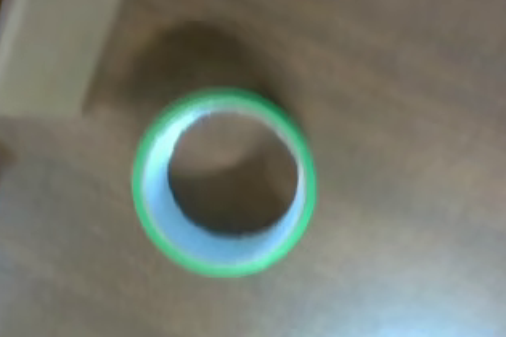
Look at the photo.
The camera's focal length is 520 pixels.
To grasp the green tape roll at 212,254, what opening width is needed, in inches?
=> I'd put it at 3.9 inches.
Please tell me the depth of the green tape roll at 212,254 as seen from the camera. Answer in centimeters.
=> 28.6 centimeters.
